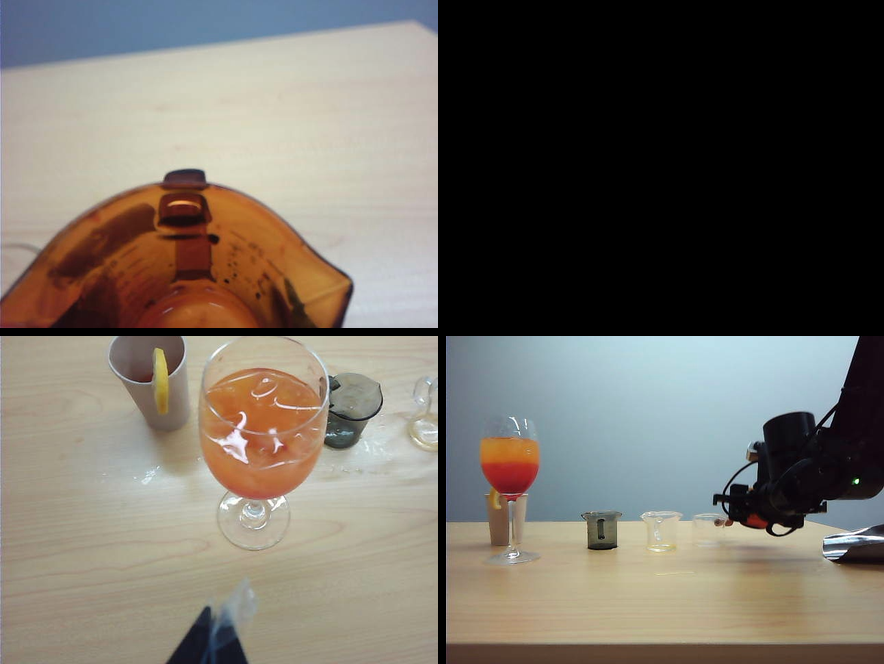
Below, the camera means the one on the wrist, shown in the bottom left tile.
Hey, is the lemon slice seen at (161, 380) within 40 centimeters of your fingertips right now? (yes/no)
Yes
